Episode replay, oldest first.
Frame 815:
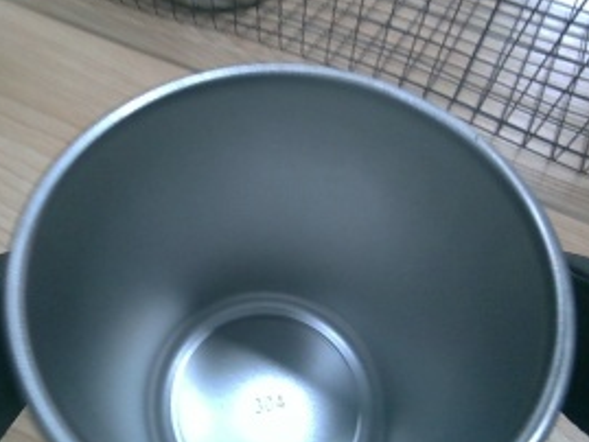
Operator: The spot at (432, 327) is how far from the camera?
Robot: 10.0cm
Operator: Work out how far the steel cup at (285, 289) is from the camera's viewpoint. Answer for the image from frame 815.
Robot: 12.8cm
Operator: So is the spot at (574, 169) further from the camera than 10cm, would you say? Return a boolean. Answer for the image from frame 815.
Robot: true
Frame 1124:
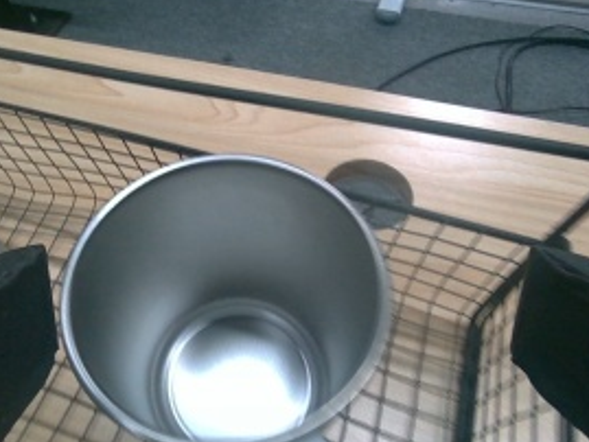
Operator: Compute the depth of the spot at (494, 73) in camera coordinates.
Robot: 132.1cm
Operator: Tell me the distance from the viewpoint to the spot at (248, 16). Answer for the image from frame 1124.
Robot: 141.7cm
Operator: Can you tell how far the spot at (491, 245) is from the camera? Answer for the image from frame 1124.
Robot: 25.5cm
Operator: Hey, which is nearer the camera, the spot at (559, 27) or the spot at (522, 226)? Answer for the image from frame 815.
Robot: the spot at (522, 226)
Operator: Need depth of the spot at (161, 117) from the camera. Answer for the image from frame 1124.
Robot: 30.2cm
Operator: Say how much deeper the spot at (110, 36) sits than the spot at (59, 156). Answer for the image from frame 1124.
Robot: 108.0cm
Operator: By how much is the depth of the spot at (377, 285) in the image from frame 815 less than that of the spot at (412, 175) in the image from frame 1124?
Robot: 16.9cm
